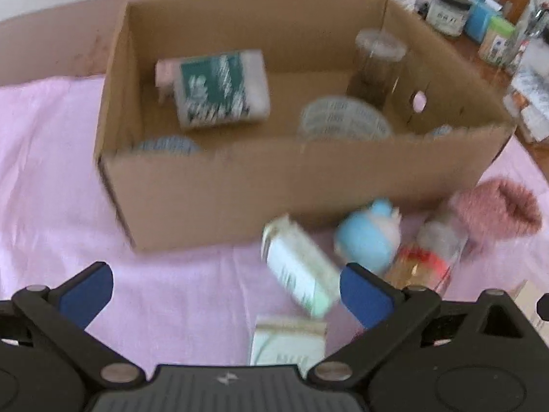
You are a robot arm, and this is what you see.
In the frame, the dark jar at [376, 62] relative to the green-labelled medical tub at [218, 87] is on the right.
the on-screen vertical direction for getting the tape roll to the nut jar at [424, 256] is down
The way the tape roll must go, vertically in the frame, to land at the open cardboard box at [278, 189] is down.
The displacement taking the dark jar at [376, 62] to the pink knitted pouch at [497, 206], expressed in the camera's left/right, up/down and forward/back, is 5.1 cm right, 11.9 cm down and 9.1 cm back.
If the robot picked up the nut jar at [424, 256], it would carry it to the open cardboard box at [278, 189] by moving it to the left in the frame.
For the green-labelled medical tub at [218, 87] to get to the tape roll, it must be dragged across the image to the right.
